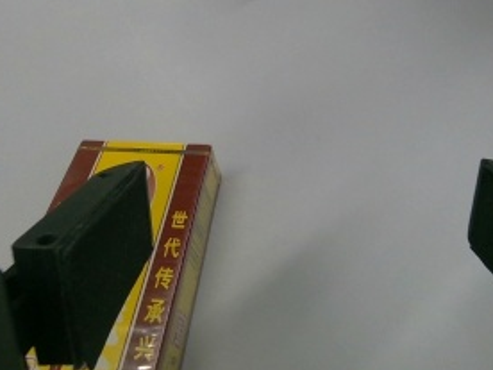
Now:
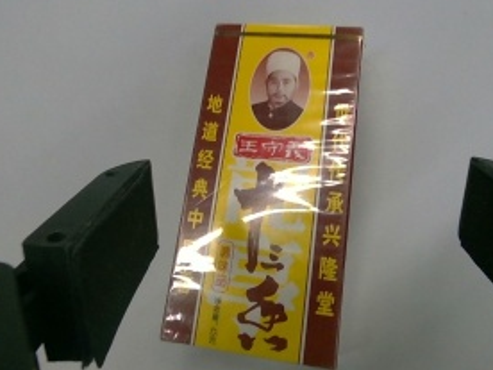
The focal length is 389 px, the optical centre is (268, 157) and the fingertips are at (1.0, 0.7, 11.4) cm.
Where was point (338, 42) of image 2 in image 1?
[187, 156]
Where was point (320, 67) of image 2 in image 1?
[167, 177]
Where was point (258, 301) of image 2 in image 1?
out of view
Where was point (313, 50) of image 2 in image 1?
[163, 163]
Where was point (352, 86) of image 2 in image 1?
[194, 194]
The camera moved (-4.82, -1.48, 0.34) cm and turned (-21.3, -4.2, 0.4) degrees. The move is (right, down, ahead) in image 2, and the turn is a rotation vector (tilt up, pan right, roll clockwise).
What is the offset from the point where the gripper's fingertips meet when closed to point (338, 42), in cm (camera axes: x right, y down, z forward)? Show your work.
Same point in image 1: (187, 156)
Lens distortion: small
Corrected for the turn = (187, 156) rotated by (21.3, 4.2, -0.4) degrees = (211, 6)
Shift in x = 211 - 338 = -127 px
Pixels from centre = 211 - 268 = -57 px
Depth = (focal length * move right - pixels from centre * move ahead) / shift = (389 * (-4.82) - (-57) * 0.34) / (-127) = (-1874.98 - (-19.38)) / (-127) = -1855.6 / (-127) = 14.6 cm
Right of the camera = (x - centre x) * depth / focal length = (338 - 268) * 14.6 / 389 = 2.6 cm
Down from the camera = (y - centre y) * depth / focal length = (42 - 157) * 14.6 / 389 = -4.3 cm
From the fingertips = (right, down, depth) - fingertips = (2.6, -4.3, 14.6) - (1.0, 0.7, 11.4) = (1.6, -5.0, 3.2) cm
Between the fingers? no
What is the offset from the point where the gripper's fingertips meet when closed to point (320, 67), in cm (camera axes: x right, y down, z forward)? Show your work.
Same point in image 1: (167, 177)
Lens distortion: small
Corrected for the turn = (167, 177) rotated by (21.3, 4.2, -0.4) degrees = (192, 29)
Shift in x = 192 - 320 = -128 px
Pixels from centre = 192 - 268 = -76 px
Depth = (focal length * move right - pixels from centre * move ahead) / shift = (389 * (-4.82) - (-76) * 0.34) / (-128) = (-1874.98 - (-25.84)) / (-128) = -1849.14 / (-128) = 14.4 cm
Right of the camera = (x - centre x) * depth / focal length = (320 - 268) * 14.4 / 389 = 1.9 cm
Down from the camera = (y - centre y) * depth / focal length = (67 - 157) * 14.4 / 389 = -3.3 cm
From the fingertips = (right, down, depth) - fingertips = (1.9, -3.3, 14.4) - (1.0, 0.7, 11.4) = (0.9, -4.0, 3.0) cm
Between the fingers? no
